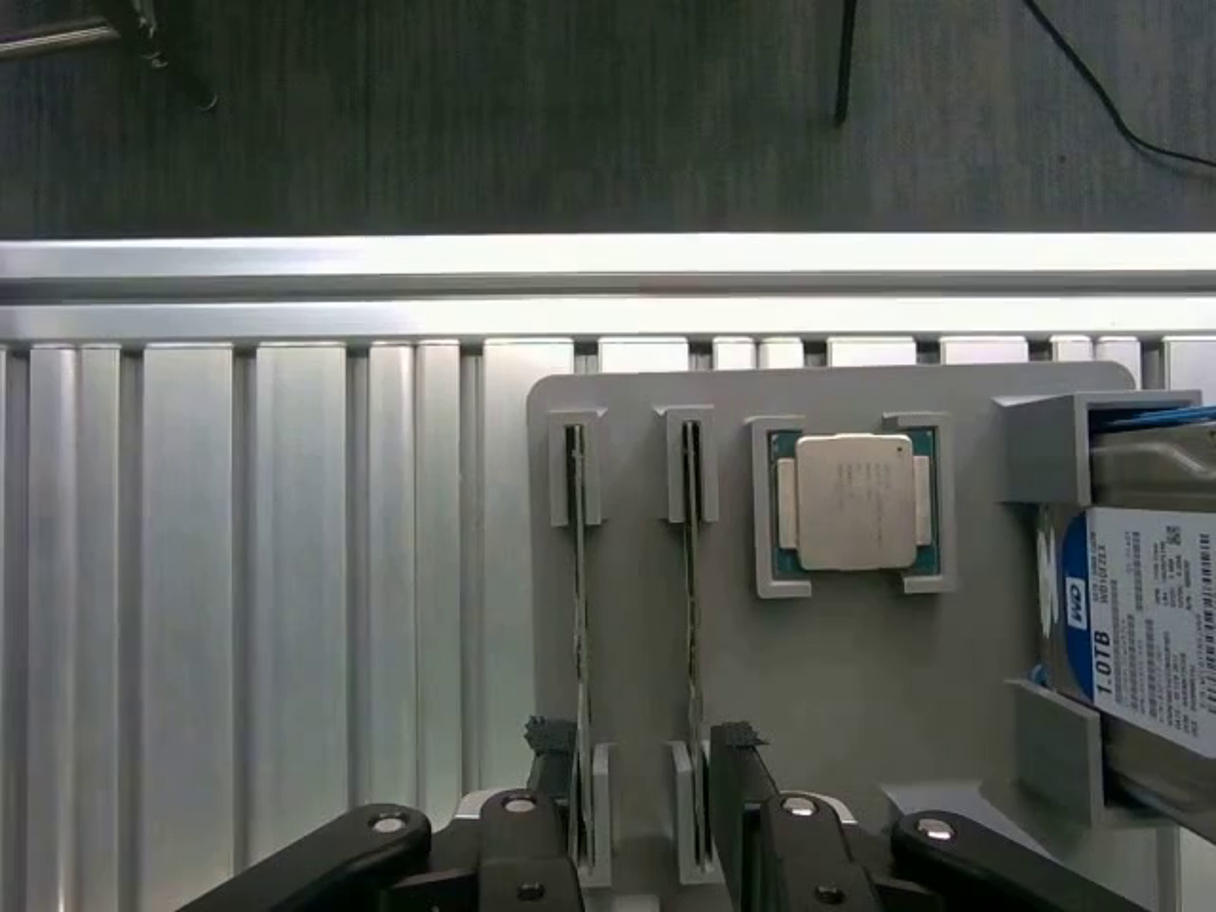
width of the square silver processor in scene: 1.5 in
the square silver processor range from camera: 9.4 in
